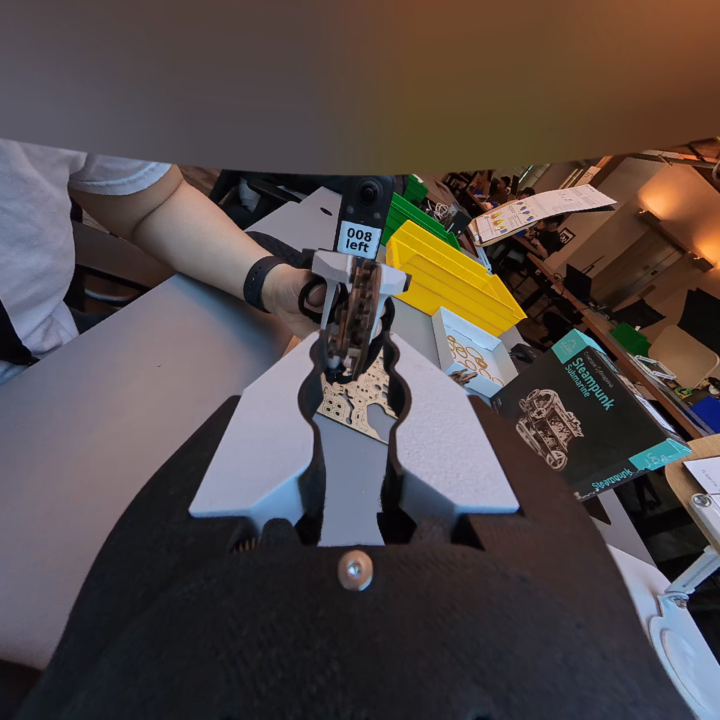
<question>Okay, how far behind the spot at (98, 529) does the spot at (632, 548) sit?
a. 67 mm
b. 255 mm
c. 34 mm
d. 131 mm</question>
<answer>b</answer>
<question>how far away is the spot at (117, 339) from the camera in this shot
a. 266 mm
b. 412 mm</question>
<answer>a</answer>
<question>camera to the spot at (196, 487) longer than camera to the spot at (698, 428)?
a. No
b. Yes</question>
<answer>a</answer>
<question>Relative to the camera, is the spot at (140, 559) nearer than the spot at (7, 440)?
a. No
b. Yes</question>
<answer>b</answer>
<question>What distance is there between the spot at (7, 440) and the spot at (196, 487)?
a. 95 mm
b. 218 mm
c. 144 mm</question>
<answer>b</answer>
